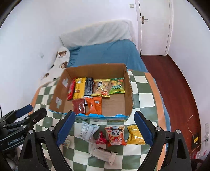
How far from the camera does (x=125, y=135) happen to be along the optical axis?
299 millimetres

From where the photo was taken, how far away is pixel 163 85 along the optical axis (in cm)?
119.8

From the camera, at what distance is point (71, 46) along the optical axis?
1562 mm

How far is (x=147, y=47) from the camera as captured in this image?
1574mm

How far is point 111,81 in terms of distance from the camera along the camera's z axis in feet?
1.402

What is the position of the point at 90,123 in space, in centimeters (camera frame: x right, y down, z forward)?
(-6.4, 15.9, 34.6)

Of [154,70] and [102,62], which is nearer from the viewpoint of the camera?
[102,62]

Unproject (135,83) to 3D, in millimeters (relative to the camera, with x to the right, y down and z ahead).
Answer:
(171, -34, 429)

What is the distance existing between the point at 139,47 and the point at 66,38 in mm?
1725

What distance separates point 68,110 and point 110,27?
5.174 ft

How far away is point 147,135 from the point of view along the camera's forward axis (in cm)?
6.8

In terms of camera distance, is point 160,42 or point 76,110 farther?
point 160,42

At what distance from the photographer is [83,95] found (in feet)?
1.268

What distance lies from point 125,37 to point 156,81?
1.060 m

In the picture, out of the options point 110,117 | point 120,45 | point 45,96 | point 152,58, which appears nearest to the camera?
point 110,117

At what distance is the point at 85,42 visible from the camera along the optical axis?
58.77 inches

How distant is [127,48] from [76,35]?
1090 millimetres
